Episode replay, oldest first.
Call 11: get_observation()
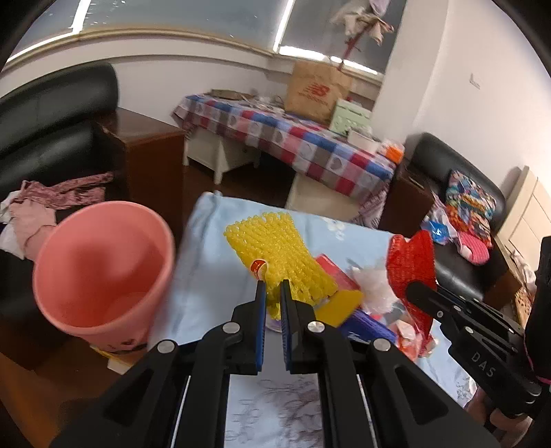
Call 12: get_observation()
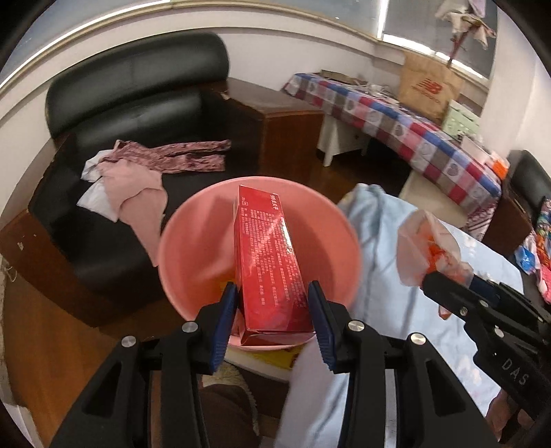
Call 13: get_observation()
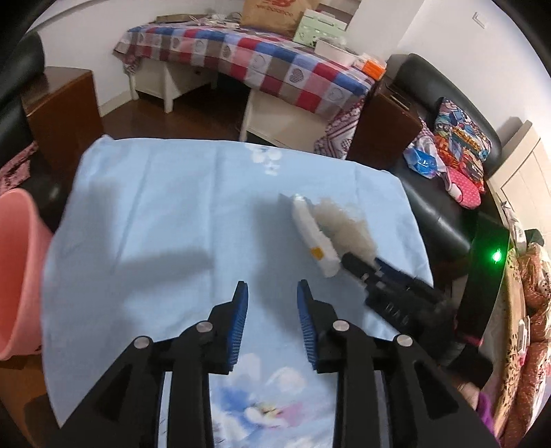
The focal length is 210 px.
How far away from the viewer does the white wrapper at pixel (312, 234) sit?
21.7 cm from the camera.
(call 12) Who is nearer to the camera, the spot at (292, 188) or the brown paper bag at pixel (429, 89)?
The spot at (292, 188) is nearer.
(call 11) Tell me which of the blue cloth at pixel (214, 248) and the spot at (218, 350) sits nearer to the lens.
It's the spot at (218, 350).
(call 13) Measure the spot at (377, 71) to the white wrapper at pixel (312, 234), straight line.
I'd say 92.6 cm.
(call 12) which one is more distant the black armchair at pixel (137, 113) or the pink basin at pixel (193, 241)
That's the black armchair.
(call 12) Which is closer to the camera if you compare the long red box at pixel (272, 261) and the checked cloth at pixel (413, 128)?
The long red box, I think.
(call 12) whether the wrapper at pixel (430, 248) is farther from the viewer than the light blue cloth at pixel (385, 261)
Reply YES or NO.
NO.
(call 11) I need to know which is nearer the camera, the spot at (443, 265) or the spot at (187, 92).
Looks like the spot at (443, 265).
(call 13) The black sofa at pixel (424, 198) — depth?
It's roughly 63.1 cm from the lens.
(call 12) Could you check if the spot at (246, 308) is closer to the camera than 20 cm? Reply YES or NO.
YES.
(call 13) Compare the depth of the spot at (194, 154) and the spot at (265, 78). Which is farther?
It's the spot at (265, 78).
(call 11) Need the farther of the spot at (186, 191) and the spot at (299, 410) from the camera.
That would be the spot at (186, 191).
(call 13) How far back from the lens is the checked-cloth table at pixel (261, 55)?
Roughly 55.1 cm.
